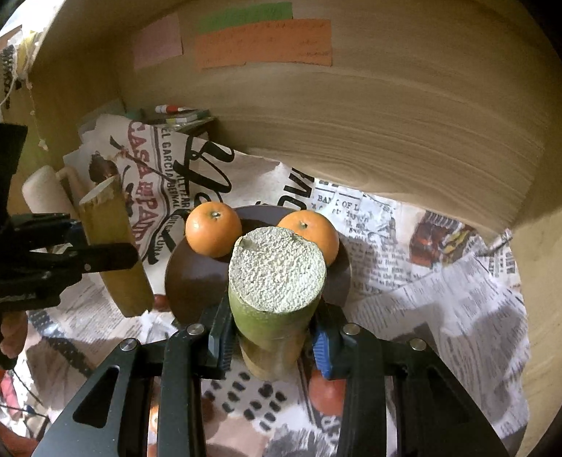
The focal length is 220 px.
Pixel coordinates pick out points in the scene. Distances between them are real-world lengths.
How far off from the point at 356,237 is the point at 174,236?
0.812 ft

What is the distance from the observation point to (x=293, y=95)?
26.0 cm

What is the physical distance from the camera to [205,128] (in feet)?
1.068

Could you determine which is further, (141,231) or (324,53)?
(141,231)

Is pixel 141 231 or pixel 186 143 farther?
pixel 141 231

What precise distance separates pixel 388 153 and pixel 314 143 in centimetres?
10.2

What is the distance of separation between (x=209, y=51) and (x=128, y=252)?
30.8cm

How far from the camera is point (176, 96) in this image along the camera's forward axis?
1.055ft

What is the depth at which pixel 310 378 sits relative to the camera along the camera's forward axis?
159mm

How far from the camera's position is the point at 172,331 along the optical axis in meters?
0.188

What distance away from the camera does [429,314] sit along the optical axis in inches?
7.62

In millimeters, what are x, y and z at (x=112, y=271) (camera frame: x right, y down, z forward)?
(-120, 31, 126)

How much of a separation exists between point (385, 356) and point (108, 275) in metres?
0.173

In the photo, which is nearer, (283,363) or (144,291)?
(283,363)

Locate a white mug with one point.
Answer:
(46, 194)

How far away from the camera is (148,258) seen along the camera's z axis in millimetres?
255

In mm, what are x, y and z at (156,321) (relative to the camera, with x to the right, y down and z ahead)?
(-129, 97, 194)

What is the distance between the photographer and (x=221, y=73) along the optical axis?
26.9 centimetres
